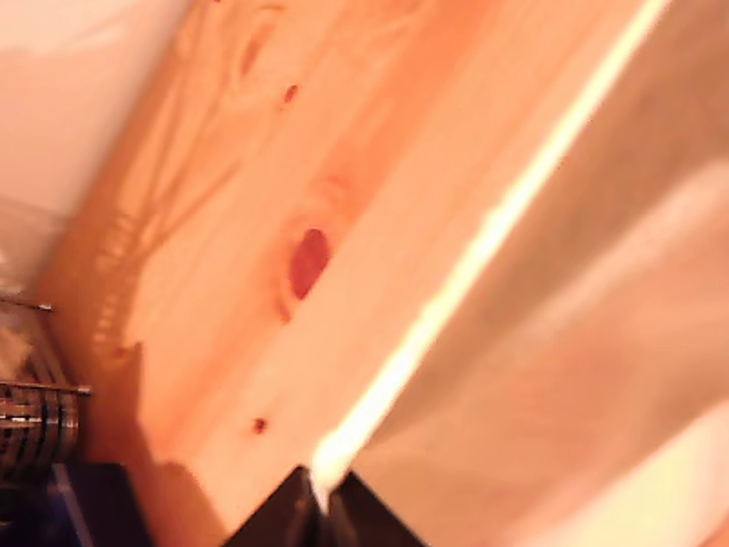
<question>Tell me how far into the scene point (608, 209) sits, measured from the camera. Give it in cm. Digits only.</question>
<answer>34.2</answer>
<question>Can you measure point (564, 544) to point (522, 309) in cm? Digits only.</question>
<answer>9.6</answer>
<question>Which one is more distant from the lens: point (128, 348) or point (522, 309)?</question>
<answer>point (128, 348)</answer>
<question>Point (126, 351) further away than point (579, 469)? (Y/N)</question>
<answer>Y.</answer>
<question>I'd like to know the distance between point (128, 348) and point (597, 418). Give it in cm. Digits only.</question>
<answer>29.4</answer>
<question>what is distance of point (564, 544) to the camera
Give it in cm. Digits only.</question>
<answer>32.1</answer>
